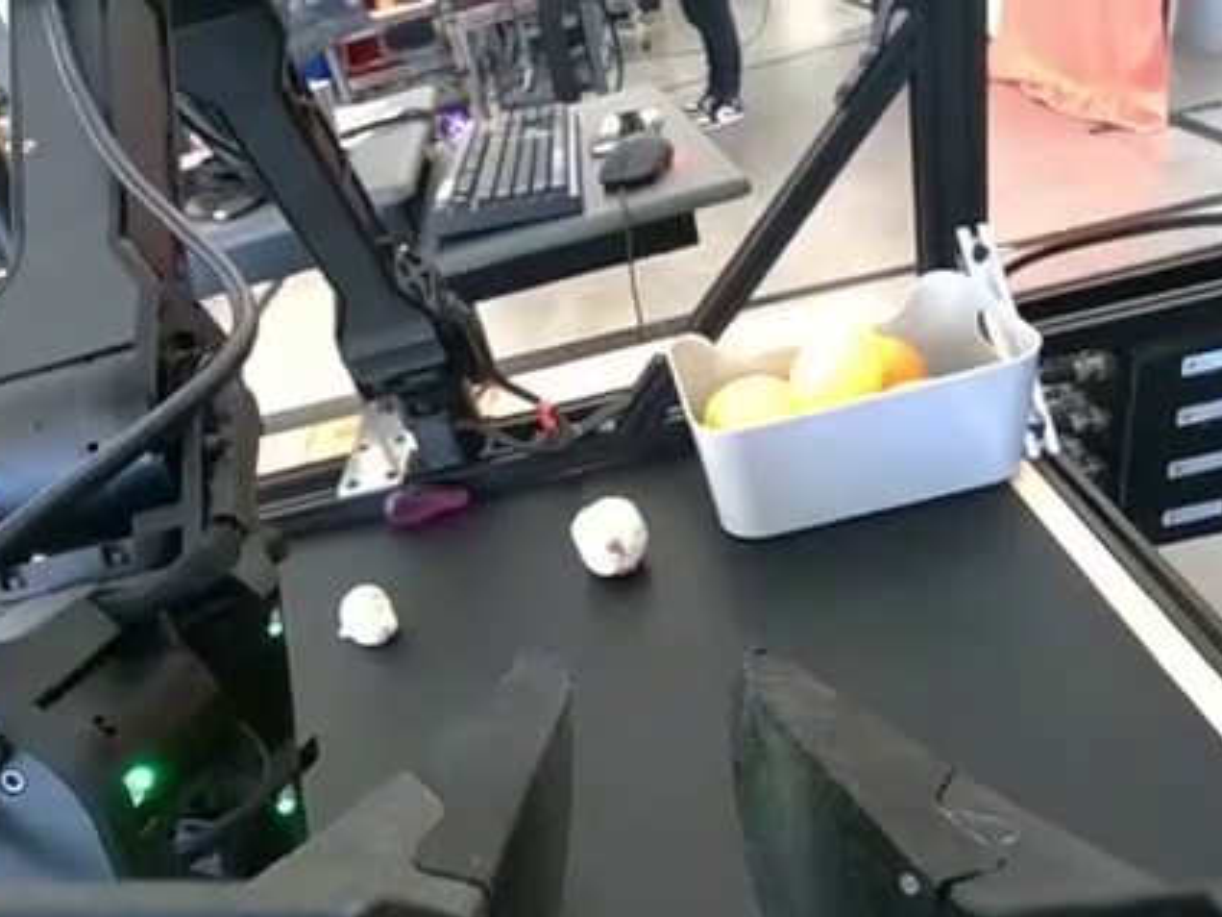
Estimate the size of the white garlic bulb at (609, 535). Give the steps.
Actual span ≈ 4.6 cm
Edges: (593, 502), (628, 572)
Span in pixels = √((628 - 593)² + (572 - 502)²) = 78 px
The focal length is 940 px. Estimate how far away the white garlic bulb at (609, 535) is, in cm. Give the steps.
Distance from the camera = focal length · actual span / span in pixels = 940 · 4.6 / 78 = 55.4 cm
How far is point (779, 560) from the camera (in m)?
0.533
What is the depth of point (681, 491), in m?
0.612
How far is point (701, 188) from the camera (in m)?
0.938
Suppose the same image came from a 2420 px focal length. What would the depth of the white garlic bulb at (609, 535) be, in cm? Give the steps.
Distance from the camera = focal length · actual span / span in pixels = 2420 · 4.6 / 78 = 142.7 cm
